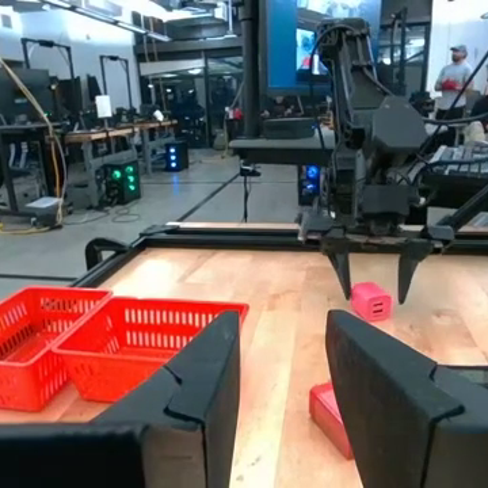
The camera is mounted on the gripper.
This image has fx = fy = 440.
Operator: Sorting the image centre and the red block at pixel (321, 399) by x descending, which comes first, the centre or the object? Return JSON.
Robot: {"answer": "the object"}
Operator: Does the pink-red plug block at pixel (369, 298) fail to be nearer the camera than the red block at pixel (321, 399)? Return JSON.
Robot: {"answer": "yes"}
